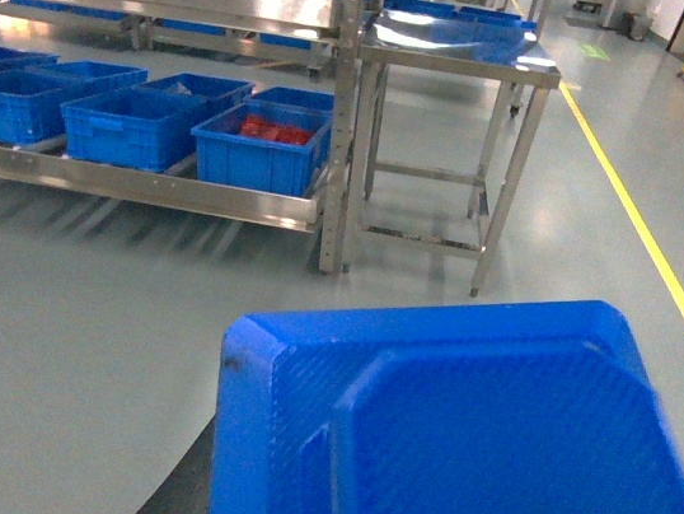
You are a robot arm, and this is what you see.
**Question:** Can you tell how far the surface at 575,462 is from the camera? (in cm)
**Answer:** 6.1 centimetres

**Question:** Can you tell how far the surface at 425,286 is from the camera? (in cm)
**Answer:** 183.6 centimetres

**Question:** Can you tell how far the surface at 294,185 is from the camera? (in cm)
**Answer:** 153.6 centimetres

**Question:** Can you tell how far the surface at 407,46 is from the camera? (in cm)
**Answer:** 144.9 centimetres

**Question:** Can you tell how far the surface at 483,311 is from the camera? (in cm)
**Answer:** 7.4 centimetres

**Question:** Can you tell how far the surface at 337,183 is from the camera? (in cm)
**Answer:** 161.3 centimetres

